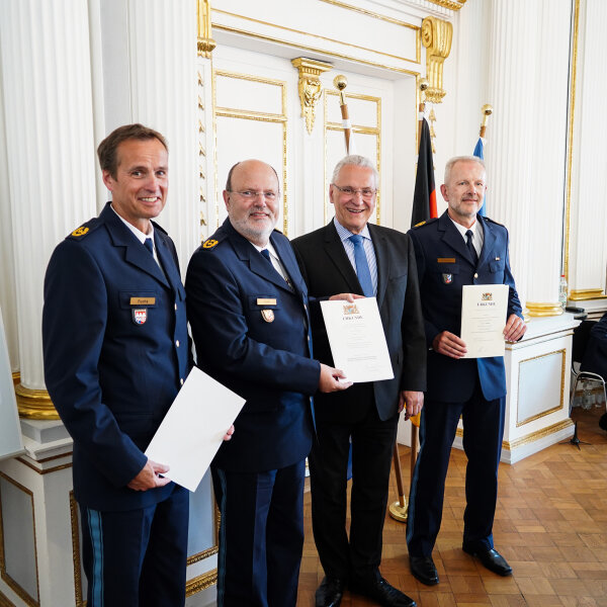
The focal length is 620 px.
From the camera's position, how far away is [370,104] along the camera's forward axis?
4.32 m

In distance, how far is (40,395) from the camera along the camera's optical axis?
2.15 m

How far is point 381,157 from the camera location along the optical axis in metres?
4.42

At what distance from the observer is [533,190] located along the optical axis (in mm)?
4578

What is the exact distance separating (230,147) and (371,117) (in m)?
1.29

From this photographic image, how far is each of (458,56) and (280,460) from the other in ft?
11.9

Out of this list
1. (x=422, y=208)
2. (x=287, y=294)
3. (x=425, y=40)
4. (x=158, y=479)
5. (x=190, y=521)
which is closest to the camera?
(x=158, y=479)

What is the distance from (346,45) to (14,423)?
9.70 ft

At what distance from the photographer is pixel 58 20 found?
6.64 feet

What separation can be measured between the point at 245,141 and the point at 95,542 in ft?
8.18

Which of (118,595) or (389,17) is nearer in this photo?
(118,595)

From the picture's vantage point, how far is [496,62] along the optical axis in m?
4.29

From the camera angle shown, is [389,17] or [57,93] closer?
[57,93]

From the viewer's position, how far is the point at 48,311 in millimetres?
1536

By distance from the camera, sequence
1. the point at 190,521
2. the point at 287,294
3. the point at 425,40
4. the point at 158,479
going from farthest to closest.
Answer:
the point at 425,40
the point at 190,521
the point at 287,294
the point at 158,479

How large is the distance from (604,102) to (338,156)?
2.73 m

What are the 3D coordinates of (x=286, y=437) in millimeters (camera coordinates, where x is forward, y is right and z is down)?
(1995, -54, 432)

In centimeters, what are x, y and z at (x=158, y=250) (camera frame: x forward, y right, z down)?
(181, -42, -15)

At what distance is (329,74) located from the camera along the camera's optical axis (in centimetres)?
398

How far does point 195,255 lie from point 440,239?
118 cm

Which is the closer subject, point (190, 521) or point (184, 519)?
point (184, 519)

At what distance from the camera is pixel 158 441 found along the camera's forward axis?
166 centimetres

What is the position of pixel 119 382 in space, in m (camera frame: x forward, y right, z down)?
(1.62, -0.48, 0.21)
